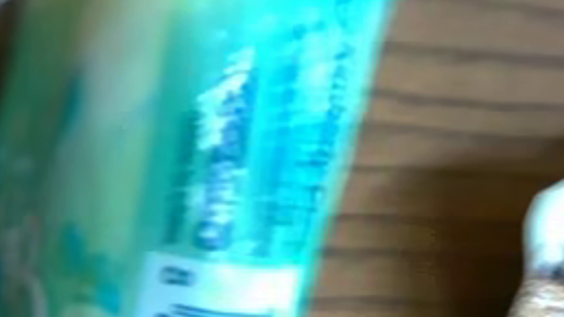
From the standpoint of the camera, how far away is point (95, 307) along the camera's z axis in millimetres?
62

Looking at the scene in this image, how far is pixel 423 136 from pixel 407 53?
0.016 meters

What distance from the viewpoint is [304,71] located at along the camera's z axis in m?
0.063

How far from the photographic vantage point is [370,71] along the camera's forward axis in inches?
5.36

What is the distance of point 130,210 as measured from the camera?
0.061m

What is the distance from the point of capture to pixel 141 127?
0.200ft

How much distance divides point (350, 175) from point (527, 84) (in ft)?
0.157

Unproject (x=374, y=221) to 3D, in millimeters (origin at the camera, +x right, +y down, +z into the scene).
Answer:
(16, 12, 139)

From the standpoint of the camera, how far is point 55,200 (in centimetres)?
6.6

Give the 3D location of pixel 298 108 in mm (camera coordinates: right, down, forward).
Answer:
(1, -4, 63)

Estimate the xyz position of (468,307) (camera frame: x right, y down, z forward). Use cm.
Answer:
(3.7, 3.0, 15.5)

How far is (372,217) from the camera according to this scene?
13.9 cm

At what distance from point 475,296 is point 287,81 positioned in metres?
0.108

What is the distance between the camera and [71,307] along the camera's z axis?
64 mm

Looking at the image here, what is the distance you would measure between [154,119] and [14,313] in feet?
0.099

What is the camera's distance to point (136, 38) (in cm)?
6.1

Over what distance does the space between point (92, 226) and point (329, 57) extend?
25 mm
